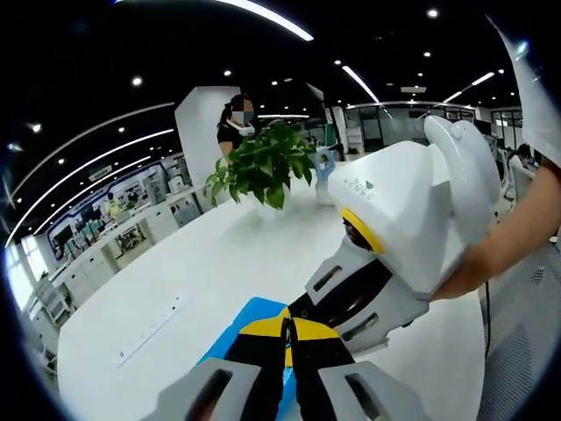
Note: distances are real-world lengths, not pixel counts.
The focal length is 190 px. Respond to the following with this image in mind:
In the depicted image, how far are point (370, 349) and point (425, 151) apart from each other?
11.7 centimetres

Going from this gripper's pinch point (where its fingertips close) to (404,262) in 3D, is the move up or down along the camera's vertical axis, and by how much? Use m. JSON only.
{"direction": "up", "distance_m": 0.044}

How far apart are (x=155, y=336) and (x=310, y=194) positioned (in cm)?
79.9

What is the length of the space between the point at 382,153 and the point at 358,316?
0.10 m

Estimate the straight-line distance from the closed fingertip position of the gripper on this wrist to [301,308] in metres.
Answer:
0.02

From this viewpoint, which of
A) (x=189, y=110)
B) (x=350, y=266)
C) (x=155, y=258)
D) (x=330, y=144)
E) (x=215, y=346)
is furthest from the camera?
(x=189, y=110)

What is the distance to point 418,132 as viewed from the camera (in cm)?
406.5

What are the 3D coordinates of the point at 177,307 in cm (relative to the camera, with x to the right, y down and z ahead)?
(-26.5, 19.0, 34.6)

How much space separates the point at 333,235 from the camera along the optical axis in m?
0.49

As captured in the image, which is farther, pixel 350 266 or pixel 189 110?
pixel 189 110

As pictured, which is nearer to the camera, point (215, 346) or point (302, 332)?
point (302, 332)

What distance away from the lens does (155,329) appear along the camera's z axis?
0.28 meters

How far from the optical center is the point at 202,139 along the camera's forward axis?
8.167 feet

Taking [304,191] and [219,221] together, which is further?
[304,191]

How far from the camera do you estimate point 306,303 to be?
0.14 meters

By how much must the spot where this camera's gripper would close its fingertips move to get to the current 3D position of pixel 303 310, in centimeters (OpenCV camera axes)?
(0.7, 0.7, 2.0)

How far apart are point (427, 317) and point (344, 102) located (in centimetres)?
600.9

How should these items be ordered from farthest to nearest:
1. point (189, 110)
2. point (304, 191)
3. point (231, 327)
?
point (189, 110) > point (304, 191) > point (231, 327)

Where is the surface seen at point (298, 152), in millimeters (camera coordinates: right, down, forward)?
(25, -230, 540)

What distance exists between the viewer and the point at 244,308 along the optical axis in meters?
0.26

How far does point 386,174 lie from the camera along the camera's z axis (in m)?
0.07

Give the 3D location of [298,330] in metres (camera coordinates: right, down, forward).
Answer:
(0.004, 0.057, 0.091)

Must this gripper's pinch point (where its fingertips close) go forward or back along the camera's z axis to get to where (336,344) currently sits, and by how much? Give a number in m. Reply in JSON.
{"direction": "back", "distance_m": 0.042}

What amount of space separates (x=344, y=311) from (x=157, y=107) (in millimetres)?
3916

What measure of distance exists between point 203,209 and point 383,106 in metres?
5.63

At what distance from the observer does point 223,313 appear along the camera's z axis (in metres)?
0.32

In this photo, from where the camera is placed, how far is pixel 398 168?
0.06m
